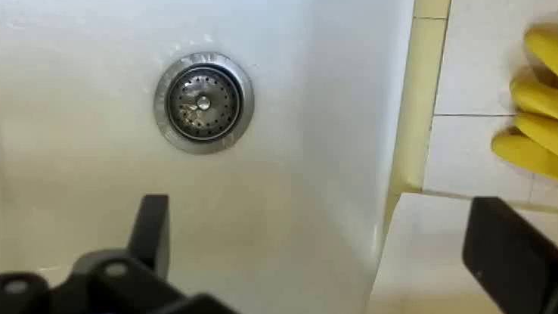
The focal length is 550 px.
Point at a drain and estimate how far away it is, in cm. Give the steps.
Position in the image: (204, 91)
Edges: (203, 53), (203, 153)
Size in pixels = 153 − 53 = 100 px
Physical size ≈ 11.0 cm
Distance from the camera = focal length × physical size / size in pixels = 550 × 11.0 / 100 = 60.5 cm
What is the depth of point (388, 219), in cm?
49.8
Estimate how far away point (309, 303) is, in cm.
58.8
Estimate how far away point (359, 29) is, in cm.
51.7
